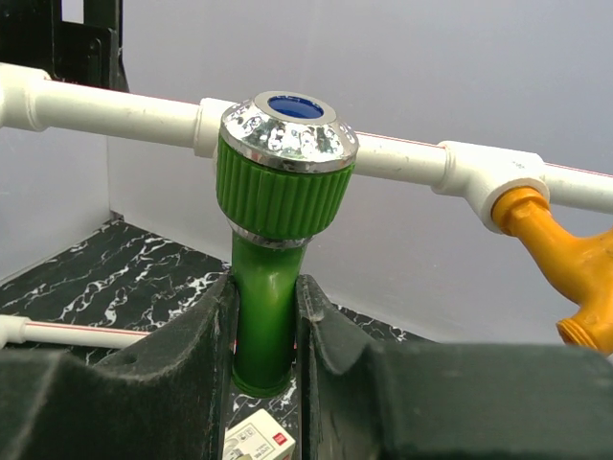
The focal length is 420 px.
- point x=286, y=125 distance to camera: 106 millimetres.
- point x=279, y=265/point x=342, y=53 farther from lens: Point x=342, y=53.
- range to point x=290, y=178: 104 millimetres.
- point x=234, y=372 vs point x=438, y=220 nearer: Point x=234, y=372.
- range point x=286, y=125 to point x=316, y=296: 48 millimetres.
